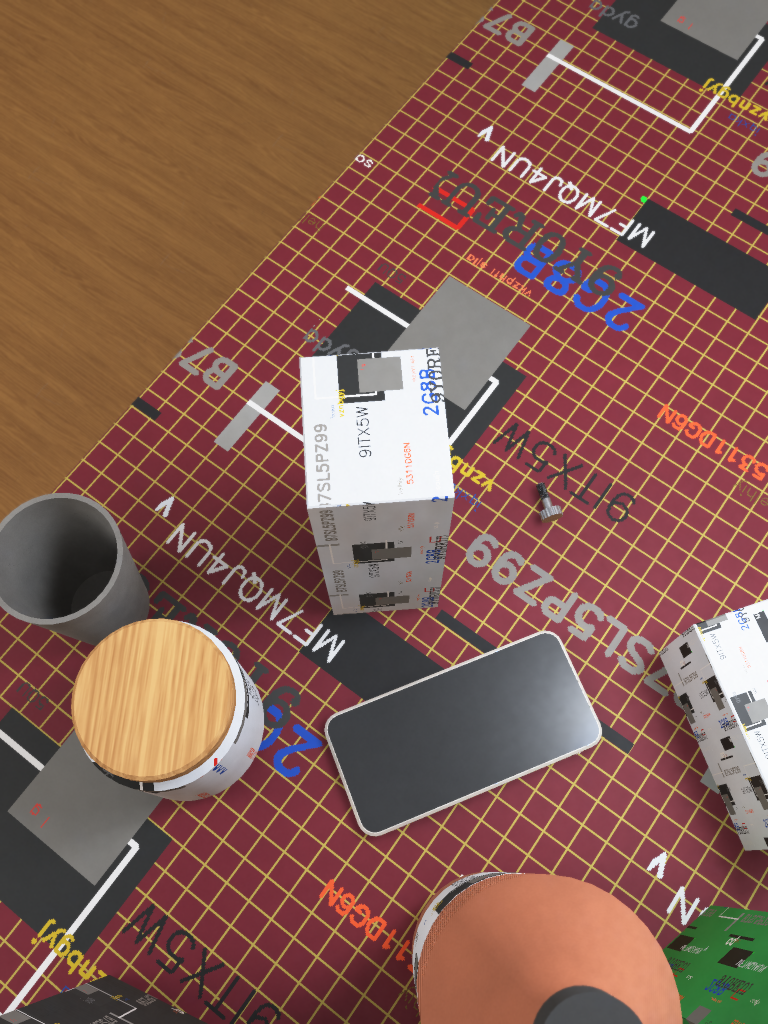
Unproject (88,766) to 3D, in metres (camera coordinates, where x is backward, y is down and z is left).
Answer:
(-0.586, 0.153, 0.178)

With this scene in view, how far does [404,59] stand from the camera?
1982 mm

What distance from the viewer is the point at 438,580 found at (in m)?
0.559

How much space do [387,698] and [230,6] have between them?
1889mm

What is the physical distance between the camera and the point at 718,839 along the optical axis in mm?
567

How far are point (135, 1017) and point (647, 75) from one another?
0.732 meters

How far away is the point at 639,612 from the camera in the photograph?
0.614 metres

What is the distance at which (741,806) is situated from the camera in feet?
1.798

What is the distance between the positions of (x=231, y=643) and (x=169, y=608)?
47mm

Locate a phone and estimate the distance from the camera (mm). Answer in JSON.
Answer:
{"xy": [461, 732], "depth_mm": 582}

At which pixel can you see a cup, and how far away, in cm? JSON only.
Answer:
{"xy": [69, 568], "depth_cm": 60.0}

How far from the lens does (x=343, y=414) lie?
17.62 inches

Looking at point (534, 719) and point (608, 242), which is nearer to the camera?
point (534, 719)

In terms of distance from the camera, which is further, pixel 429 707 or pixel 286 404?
pixel 286 404

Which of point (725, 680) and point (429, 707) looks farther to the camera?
point (429, 707)

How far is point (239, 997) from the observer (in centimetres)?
54.2

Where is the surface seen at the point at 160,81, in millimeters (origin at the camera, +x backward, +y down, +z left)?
(-1971, -871, 452)

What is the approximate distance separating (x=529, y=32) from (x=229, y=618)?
0.524m

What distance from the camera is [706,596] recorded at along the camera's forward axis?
617 mm
